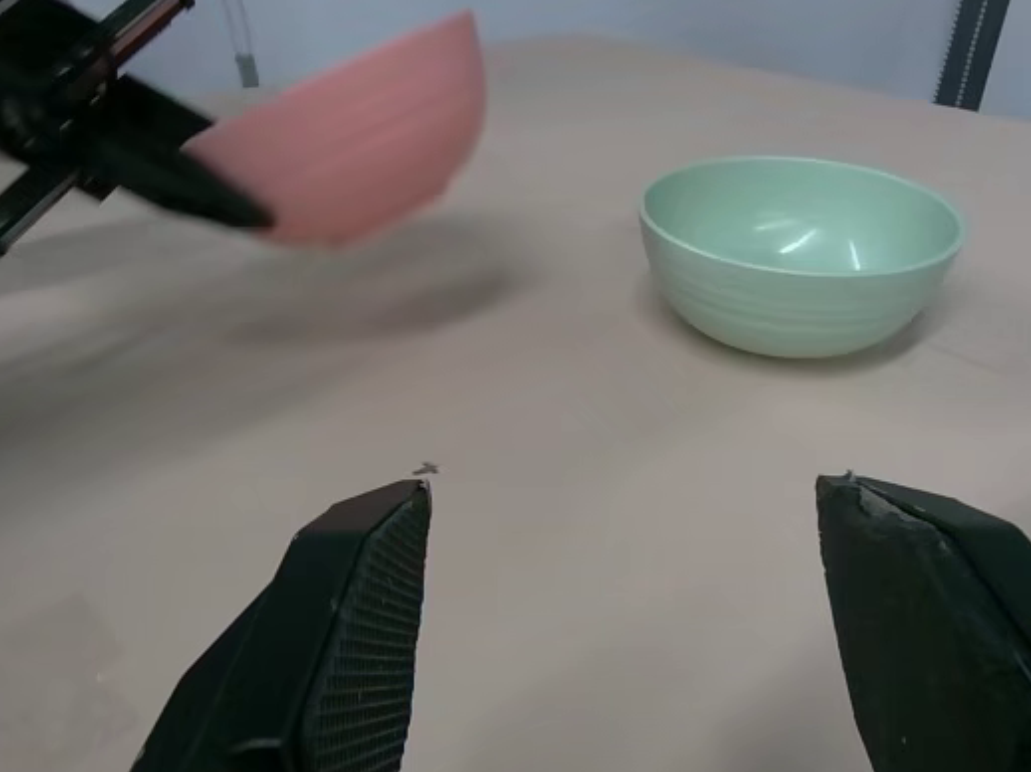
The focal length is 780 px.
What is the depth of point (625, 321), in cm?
35.4
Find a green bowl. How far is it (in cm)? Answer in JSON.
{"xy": [801, 247], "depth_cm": 37.6}
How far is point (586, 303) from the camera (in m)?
0.366
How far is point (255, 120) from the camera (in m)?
0.269
